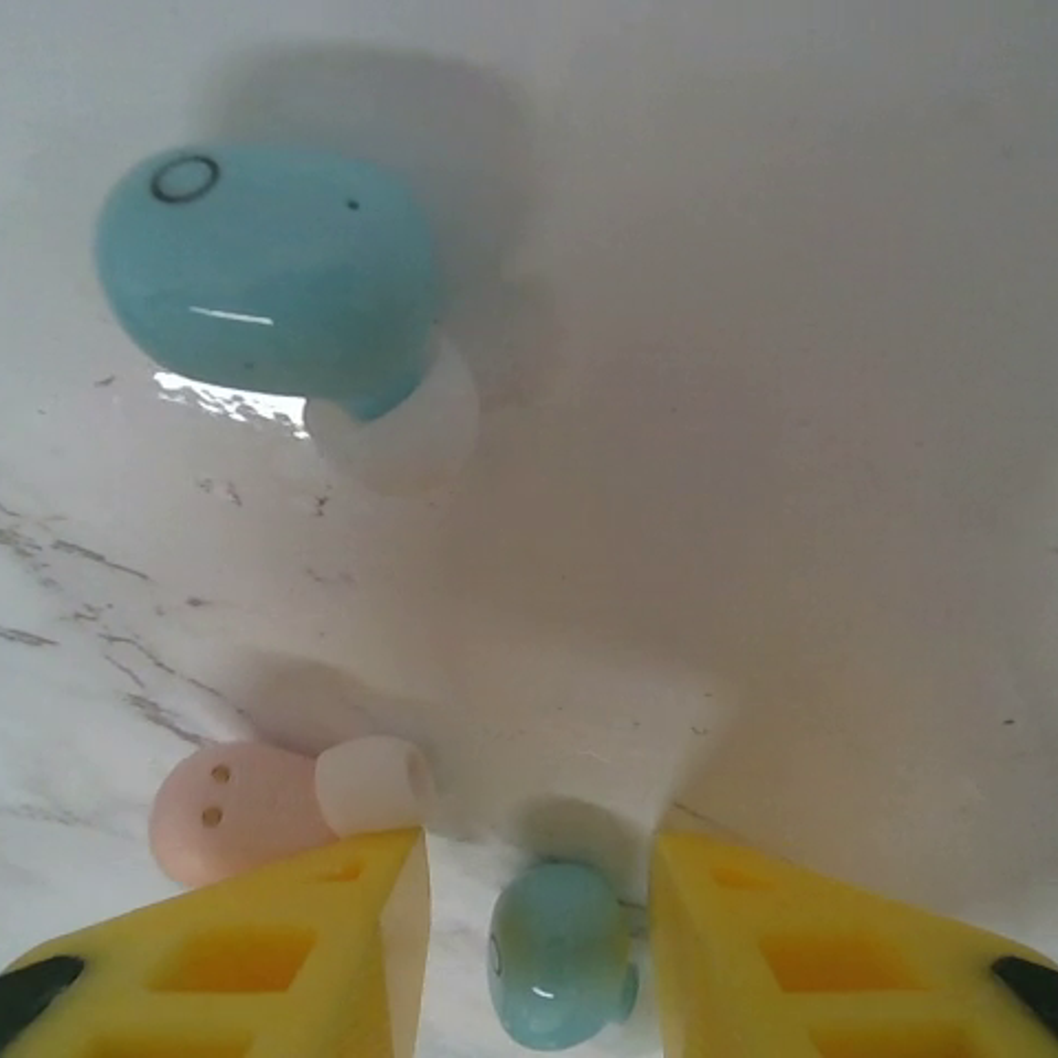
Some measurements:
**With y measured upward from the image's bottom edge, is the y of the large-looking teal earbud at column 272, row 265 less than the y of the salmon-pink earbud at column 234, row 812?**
no

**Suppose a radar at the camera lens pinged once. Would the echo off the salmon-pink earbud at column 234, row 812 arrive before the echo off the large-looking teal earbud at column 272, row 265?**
no

